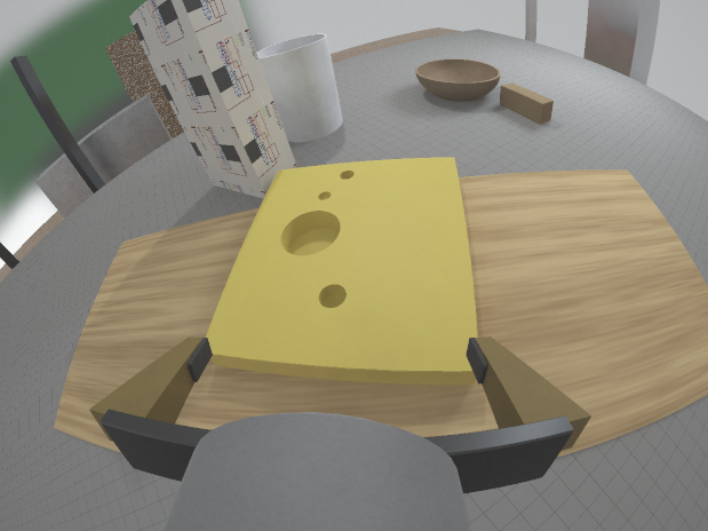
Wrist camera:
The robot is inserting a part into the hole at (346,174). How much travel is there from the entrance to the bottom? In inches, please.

0.3

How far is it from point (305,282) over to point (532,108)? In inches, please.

14.4

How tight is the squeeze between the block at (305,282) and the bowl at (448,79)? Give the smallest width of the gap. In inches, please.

6.7

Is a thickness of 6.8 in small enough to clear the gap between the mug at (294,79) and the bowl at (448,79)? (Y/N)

N.

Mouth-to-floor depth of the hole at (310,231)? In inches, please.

0.8

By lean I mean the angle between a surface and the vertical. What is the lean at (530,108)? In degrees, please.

0

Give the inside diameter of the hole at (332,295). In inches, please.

0.7

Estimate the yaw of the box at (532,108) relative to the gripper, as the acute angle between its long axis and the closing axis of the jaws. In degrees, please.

62

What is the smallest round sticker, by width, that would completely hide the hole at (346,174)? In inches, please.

0.5

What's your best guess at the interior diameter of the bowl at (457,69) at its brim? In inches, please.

4.8

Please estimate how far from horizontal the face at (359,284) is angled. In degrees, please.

0

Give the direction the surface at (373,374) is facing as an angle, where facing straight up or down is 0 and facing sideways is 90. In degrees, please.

89

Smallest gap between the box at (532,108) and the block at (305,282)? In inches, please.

7.1

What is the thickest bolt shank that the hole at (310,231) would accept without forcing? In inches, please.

1.9

